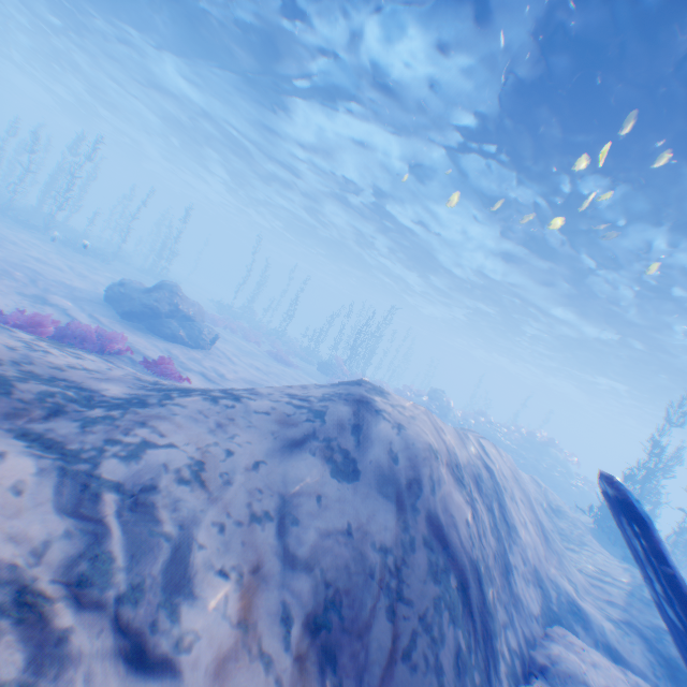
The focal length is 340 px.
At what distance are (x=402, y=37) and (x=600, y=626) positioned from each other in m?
15.7

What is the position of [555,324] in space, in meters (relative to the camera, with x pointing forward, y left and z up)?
(27.83, -17.18, 1.52)

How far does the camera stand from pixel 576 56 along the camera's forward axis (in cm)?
852

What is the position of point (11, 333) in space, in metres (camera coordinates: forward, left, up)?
(5.34, 5.16, 0.16)

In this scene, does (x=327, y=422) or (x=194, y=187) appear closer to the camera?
(x=327, y=422)

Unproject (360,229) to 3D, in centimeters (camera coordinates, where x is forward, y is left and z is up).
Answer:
(3016, -146, 1004)

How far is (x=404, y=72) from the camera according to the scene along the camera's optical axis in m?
11.7

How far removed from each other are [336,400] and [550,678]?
511cm

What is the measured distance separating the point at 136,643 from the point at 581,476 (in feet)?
107

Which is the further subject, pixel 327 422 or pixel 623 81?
pixel 623 81

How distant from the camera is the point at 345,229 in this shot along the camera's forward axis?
32.4m

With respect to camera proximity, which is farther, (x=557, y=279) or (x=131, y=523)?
(x=557, y=279)

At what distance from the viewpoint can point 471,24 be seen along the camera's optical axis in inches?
357

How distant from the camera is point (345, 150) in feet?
61.2

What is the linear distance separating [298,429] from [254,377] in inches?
474

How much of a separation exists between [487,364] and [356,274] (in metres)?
38.3

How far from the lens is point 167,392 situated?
184 inches

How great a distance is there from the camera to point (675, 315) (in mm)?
17375

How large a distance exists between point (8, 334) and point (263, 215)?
143ft

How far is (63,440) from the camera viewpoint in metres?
3.18

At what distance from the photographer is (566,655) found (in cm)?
537

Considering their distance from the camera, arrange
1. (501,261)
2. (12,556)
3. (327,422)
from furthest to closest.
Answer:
(501,261) → (327,422) → (12,556)

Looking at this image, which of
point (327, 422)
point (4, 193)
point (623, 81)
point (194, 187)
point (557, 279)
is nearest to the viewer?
point (327, 422)
